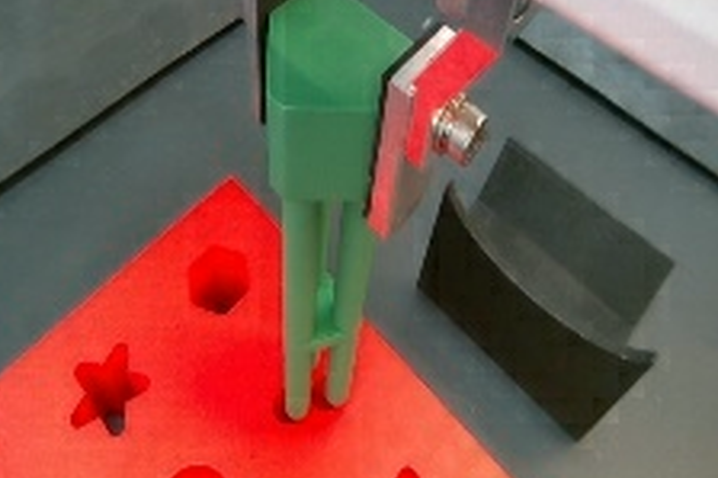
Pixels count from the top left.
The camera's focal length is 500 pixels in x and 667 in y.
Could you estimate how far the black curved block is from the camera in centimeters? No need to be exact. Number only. 34
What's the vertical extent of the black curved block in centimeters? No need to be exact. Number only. 6
